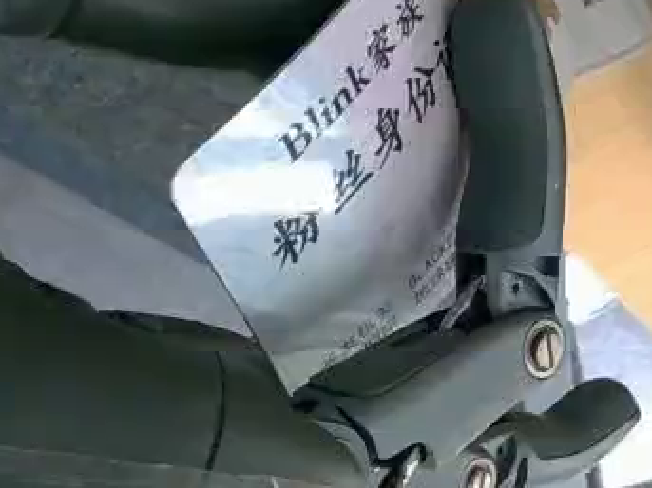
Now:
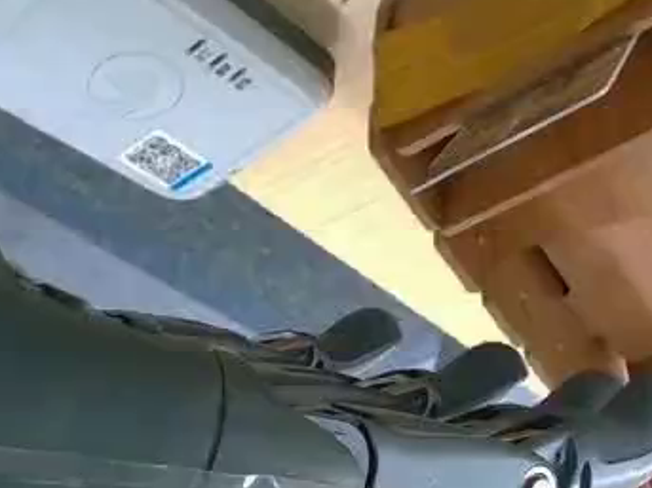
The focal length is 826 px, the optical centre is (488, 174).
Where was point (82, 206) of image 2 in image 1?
[85, 164]
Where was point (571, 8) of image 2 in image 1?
out of view
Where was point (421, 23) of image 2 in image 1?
out of view
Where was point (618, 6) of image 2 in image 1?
out of view
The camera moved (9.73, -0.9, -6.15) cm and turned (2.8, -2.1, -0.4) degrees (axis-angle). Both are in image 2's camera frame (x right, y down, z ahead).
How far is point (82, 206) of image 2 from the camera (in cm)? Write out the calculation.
Match in image 1: (85, 164)
Lens distortion: small
Corrected for the turn = (85, 164) rotated by (-2.8, 2.1, 0.4) degrees = (122, 202)
Disparity in x = 122 − 82 = 40 px
Pixels from centre = 122 − 488 = -366 px
Depth = (focal length × move right − pixels from centre × move ahead) / disparity = (826 × 9.73 − (-366) × (-6.15)) / 40 = (8036.98 − 2250.9) / 40 = 5786.08 / 40 = 144.7 cm
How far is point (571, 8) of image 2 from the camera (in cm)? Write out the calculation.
Match in image 1: out of view, so can't triangulate
Depth by eye ≈ 22.2 cm
